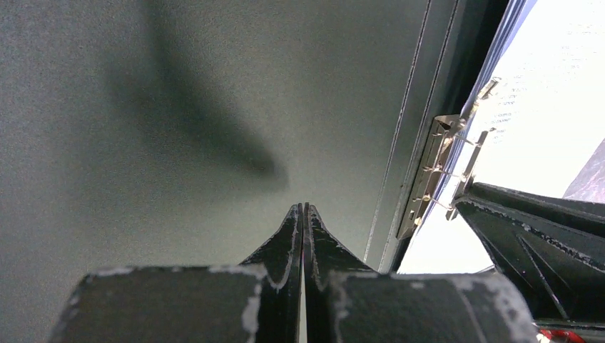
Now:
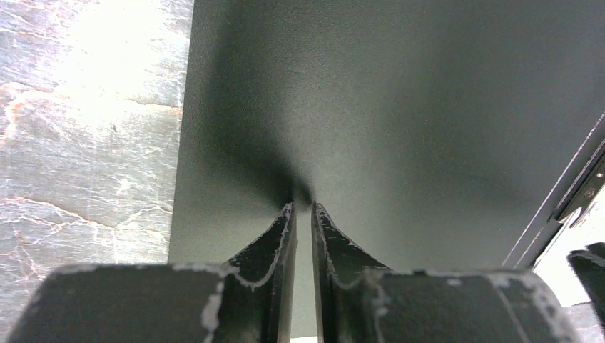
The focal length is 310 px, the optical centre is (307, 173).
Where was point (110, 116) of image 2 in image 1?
out of view
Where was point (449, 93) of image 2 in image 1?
[252, 72]
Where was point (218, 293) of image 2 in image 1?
on the gripper
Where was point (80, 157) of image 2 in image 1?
out of view
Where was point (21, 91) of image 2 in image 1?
out of view
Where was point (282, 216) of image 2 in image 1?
on the gripper
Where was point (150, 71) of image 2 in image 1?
out of view
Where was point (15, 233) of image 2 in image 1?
out of view
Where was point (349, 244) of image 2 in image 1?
on the gripper
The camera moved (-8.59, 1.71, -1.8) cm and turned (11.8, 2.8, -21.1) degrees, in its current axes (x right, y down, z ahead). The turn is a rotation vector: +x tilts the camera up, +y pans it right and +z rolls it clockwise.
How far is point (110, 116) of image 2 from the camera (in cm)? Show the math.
Same point in image 1: out of view, so can't triangulate
Estimated depth ≈ 11.0 cm
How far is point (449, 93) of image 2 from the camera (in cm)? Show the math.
Same point in image 1: (252, 72)
Lens distortion: small
Without the rotation = (252, 72) rotated by (-11.8, -2.8, 21.1) degrees = (267, 122)
Parallax in x = 267 − 449 = -182 px
Pixels from centre = 267 − 307 = -40 px
Depth = (focal length × move right − pixels from centre × move ahead) ÷ parallax = (310 × (-8.59) − (-40) × (-1.8)) ÷ (-182) = (-2662.9 − 72) ÷ (-182) = -2734.9 ÷ (-182) = 15.0 cm
